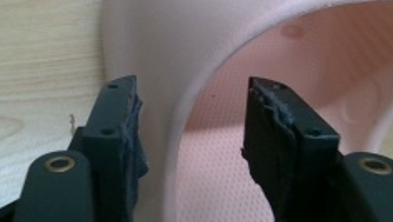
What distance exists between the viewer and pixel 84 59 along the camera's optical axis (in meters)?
0.153

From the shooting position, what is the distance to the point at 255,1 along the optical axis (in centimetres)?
8.8

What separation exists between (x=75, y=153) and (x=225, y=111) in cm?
10.0

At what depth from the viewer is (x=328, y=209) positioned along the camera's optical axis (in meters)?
0.081

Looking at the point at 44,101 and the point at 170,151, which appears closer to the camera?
the point at 170,151

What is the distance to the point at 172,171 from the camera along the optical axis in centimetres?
9.2

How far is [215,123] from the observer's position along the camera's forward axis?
0.532ft

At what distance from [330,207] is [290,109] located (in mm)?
24

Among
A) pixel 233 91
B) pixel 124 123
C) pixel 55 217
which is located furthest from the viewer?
pixel 233 91

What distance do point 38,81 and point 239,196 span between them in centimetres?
9.5

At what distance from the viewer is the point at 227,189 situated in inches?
5.99

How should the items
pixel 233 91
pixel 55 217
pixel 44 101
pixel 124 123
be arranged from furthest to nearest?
pixel 233 91 → pixel 44 101 → pixel 124 123 → pixel 55 217

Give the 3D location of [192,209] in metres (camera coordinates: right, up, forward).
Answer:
(-0.002, -0.039, 0.144)

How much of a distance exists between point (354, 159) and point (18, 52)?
13.1cm

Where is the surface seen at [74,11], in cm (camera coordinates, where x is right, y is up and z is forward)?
(-5.7, 4.6, 16.0)

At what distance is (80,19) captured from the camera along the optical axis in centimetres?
16.0

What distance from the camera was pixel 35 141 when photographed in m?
0.133

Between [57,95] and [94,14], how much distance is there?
0.045 m

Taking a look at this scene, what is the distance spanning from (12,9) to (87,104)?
0.056 m

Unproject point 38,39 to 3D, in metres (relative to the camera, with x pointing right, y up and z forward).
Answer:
(-0.069, 0.031, 0.149)

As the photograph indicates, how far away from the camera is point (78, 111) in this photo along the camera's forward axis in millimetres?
144

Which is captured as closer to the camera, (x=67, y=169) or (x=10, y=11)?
(x=67, y=169)
